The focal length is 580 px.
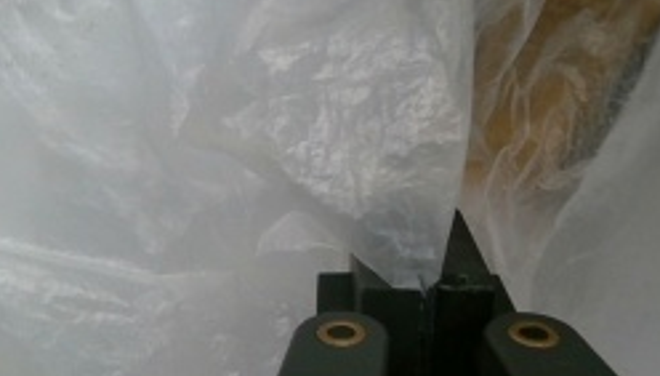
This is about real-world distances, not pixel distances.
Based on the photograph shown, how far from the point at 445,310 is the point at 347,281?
2.0 centimetres

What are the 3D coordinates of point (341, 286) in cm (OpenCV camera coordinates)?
(0.2, 1.7, 9.7)

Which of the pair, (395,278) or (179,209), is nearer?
(395,278)

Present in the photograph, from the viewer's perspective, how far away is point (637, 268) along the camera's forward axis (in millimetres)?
183

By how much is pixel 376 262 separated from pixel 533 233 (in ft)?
0.309

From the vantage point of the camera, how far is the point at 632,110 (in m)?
0.185

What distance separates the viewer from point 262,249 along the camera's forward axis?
0.531 feet

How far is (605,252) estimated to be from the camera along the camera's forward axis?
0.595ft

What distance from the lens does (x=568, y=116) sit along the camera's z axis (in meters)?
0.179

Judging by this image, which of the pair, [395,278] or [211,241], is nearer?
[395,278]

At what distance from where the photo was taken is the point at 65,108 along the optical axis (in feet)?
0.611

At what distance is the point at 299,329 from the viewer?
79mm

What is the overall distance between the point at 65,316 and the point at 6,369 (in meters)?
0.021

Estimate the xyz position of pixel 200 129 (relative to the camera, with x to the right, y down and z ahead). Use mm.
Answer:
(-38, -17, 176)

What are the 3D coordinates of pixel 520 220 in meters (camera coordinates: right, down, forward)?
(0.058, 0.010, 0.174)

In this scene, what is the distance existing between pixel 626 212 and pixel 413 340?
0.425 ft

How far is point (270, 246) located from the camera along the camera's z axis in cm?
16.1

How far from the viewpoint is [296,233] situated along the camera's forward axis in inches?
6.11

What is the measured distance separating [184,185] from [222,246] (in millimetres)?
23

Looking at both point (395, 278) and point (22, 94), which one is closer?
point (395, 278)

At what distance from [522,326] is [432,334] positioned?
0.014m
